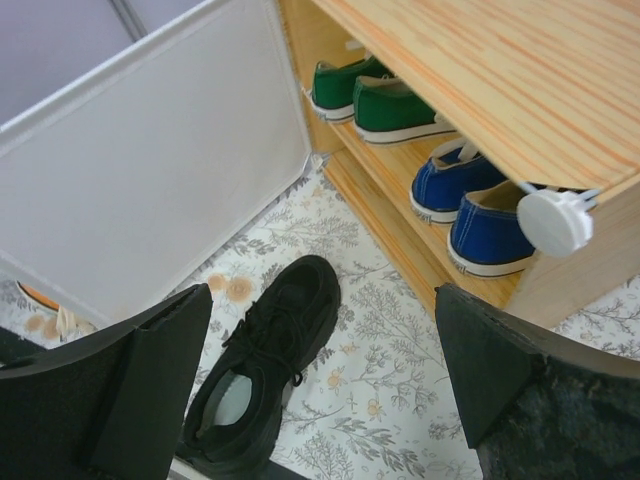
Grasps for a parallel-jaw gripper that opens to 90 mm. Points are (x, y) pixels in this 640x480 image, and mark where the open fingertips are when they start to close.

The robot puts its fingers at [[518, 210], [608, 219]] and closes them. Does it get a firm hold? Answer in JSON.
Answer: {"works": false, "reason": "slips"}

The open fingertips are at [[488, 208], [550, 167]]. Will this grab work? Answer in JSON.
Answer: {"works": false, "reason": "slips"}

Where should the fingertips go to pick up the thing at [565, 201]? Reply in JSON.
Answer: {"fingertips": [[529, 234], [593, 196]]}

